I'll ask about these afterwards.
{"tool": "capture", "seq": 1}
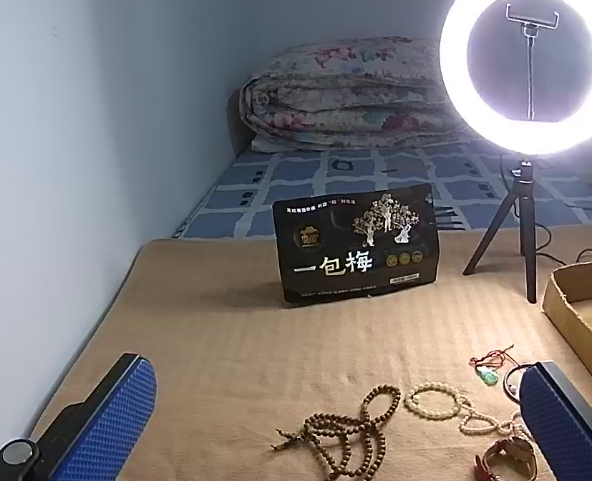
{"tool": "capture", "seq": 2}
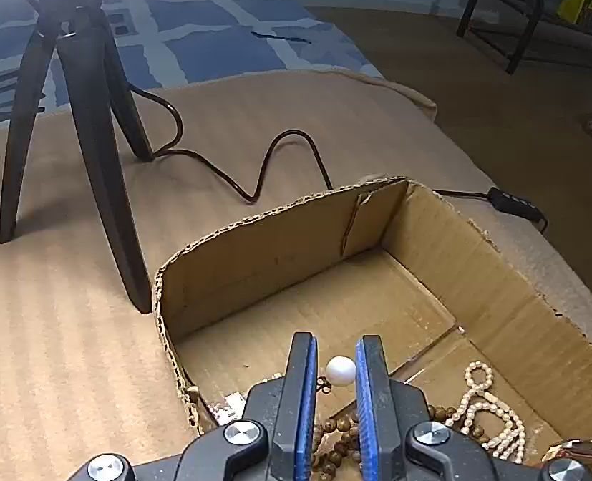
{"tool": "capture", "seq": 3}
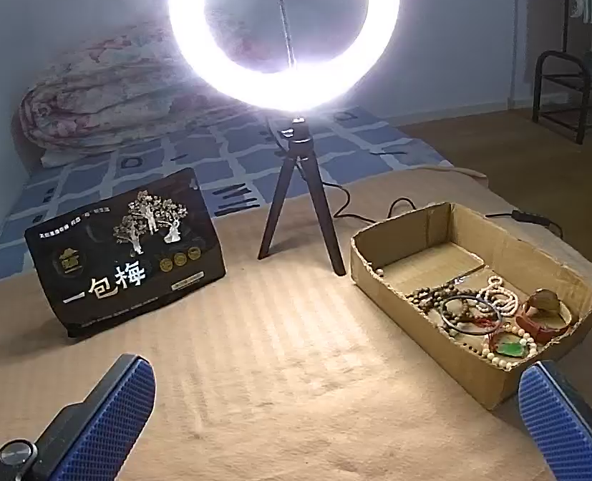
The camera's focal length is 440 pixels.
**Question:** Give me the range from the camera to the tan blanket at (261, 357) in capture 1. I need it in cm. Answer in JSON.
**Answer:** {"estimate_cm": 54.7}

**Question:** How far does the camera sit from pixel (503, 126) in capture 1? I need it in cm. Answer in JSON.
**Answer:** {"estimate_cm": 53.4}

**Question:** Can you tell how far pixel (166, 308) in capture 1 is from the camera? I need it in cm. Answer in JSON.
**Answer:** {"estimate_cm": 65.2}

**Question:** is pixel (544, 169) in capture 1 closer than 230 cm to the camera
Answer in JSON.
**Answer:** {"estimate": true}

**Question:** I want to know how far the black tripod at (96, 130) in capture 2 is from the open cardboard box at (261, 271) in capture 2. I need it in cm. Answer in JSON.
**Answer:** {"estimate_cm": 11.2}

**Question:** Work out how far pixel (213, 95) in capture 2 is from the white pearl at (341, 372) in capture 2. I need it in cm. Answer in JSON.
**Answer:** {"estimate_cm": 33.8}

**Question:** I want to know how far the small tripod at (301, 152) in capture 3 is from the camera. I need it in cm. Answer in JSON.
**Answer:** {"estimate_cm": 54.9}

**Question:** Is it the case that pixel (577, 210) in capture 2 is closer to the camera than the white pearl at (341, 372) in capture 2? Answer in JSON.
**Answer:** {"estimate": false}

